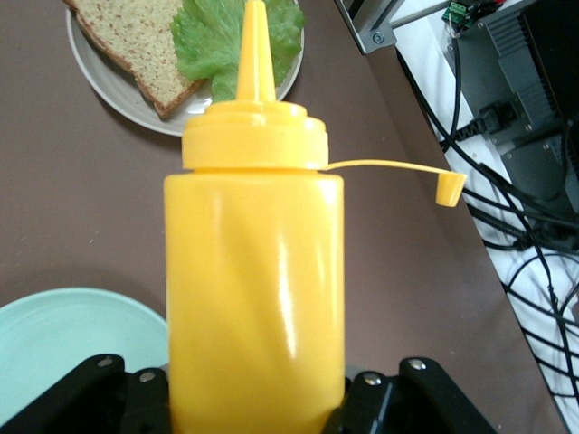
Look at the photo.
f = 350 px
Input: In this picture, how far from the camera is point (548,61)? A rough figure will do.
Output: 33 centimetres
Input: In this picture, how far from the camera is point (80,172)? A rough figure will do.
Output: 30 centimetres
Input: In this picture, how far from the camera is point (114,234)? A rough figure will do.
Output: 30 centimetres
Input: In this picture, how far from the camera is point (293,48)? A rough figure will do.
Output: 31 centimetres
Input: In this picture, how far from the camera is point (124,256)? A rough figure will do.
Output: 30 centimetres
